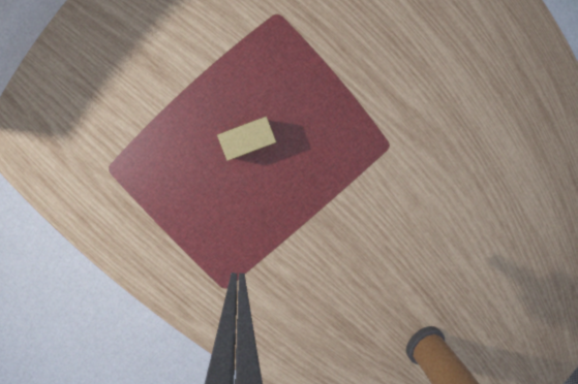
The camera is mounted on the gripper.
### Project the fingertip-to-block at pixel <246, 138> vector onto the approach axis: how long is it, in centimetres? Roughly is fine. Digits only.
29

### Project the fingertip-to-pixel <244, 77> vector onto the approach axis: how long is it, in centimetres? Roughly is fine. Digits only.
37

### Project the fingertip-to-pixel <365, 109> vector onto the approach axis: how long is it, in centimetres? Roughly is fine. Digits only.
37

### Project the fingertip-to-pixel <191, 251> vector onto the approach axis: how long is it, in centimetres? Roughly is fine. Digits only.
31

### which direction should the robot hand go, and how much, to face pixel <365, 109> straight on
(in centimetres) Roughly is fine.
19 to the right; 5 up

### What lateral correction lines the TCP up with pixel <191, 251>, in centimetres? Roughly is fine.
9 to the left

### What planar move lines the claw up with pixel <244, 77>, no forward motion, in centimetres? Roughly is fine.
0 to the right; 9 up

